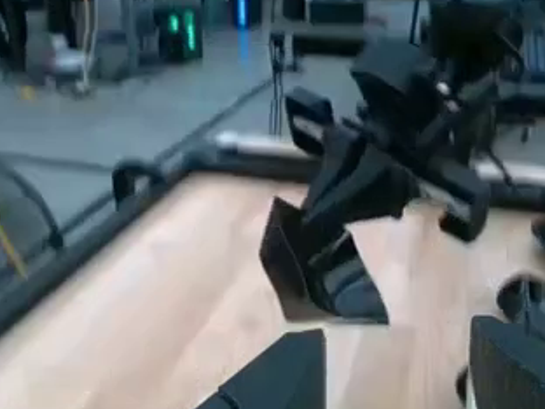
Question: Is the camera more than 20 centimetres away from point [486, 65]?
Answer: yes

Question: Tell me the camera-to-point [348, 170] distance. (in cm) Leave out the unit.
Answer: 40.6

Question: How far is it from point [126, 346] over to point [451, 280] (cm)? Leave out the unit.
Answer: 32.7

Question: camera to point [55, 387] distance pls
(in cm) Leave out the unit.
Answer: 45.6

